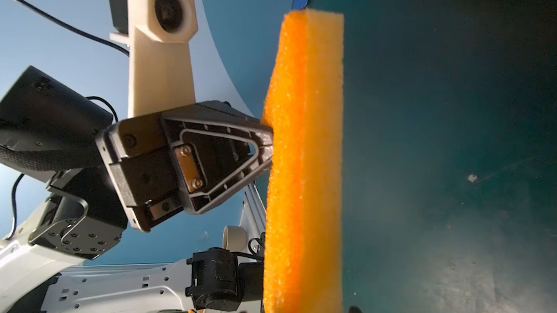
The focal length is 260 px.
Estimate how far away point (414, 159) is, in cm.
24.0
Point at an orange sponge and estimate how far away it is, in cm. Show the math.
Pixel: (304, 95)
Endpoints: (268, 197), (341, 197)
Apparent size = 341 - 268 = 73 px
Actual size: about 2.5 cm
Depth = focal length * actual size / apparent size = 260 * 2.5 / 73 = 8.9 cm
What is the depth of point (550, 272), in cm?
14.8
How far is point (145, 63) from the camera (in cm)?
15.4
